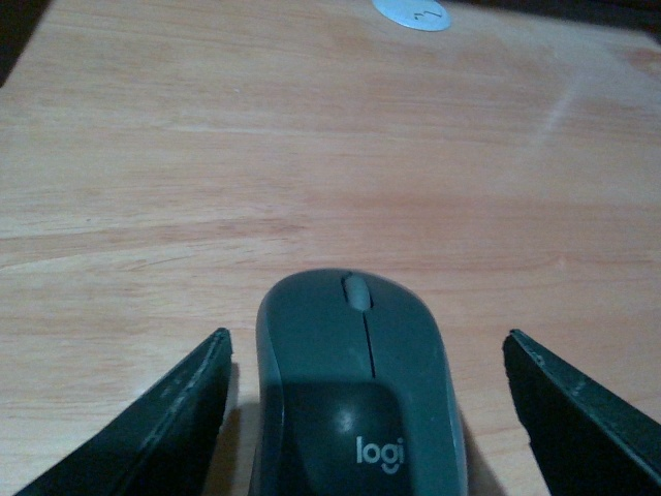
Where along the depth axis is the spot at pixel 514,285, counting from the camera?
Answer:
17.7cm.
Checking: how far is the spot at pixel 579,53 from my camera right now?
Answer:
36.0cm.
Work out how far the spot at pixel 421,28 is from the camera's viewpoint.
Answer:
31.8cm.
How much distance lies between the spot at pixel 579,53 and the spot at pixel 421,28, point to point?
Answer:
15.6cm.
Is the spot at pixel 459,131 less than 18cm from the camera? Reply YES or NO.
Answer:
NO.
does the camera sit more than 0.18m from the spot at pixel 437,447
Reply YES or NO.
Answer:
NO.
